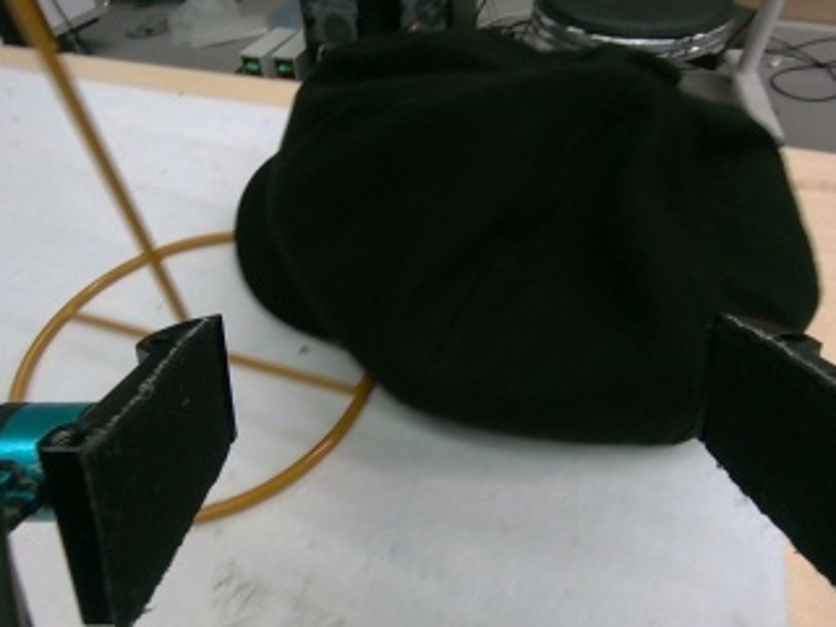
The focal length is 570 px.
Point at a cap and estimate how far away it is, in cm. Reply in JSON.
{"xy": [544, 220], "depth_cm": 19.2}
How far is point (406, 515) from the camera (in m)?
0.20
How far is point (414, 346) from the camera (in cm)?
19.0
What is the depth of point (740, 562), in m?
0.18
